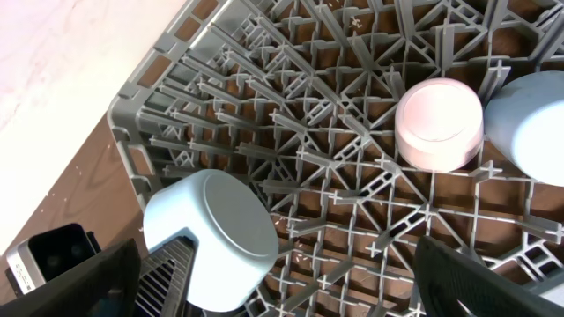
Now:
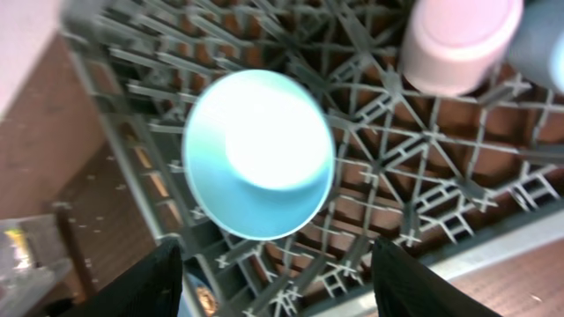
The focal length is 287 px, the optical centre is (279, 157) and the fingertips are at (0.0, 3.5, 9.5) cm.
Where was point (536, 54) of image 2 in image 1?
[502, 142]
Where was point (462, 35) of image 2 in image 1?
[437, 132]
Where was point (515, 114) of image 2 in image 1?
[508, 184]
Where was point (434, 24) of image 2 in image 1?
[414, 123]
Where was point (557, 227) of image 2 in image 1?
out of view
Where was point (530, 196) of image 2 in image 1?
[536, 266]
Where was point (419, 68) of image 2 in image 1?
[409, 153]
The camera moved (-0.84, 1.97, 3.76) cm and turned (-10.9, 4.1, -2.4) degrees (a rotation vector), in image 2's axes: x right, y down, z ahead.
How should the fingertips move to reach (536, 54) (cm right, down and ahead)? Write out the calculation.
Match in image 1: (502, 142)
Lens distortion: small
With the camera's turn undone = (502, 142) rotated by (10.9, -4.1, 2.4) degrees = (477, 97)
Shift in x = 477 − 536 = -59 px
Pixels from centre = 477 − 279 = 198 px
Depth = (focal length × move right − pixels from centre × move ahead) / shift = (287 × (-0.84) − 198 × 3.76) / (-59) = (-241.08 − 744.48) / (-59) = -985.56 / (-59) = 16.7 cm
Right of the camera ≈ 15.1 cm
Down from the camera ≈ -6.1 cm
Offset = (right, down, depth) − fingertips = (15.1, -6.1, 16.7) − (0.0, 3.5, 9.5) = (15.1, -9.6, 7.2) cm
Would the fingertips close on that exact spot? no
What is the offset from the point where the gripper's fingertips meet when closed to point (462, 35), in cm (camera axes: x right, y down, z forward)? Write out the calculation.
Match in image 1: (437, 132)
Lens distortion: small
With the camera's turn undone = (437, 132) rotated by (10.9, -4.1, 2.4) degrees = (418, 84)
Shift in y = 84 − 35 = 49 px
Pixels from centre = 84 − 157 = -73 px
Depth = (focal length × move down − pixels from centre × move ahead) / shift = (287 × 1.97 − (-73) × 3.76) / 49 = (565.39 − (-274.48)) / 49 = 839.87 / 49 = 17.1 cm
Right of the camera = (x − centre x) × depth / focal length = (462 − 279) × 17.1 / 287 = 10.9 cm
Down from the camera = (y − centre y) × depth / focal length = (35 − 157) × 17.1 / 287 = -7.3 cm
Offset = (right, down, depth) − fingertips = (10.9, -7.3, 17.1) − (0.0, 3.5, 9.5) = (10.9, -10.8, 7.6) cm
Would the fingertips close on that exact spot? no
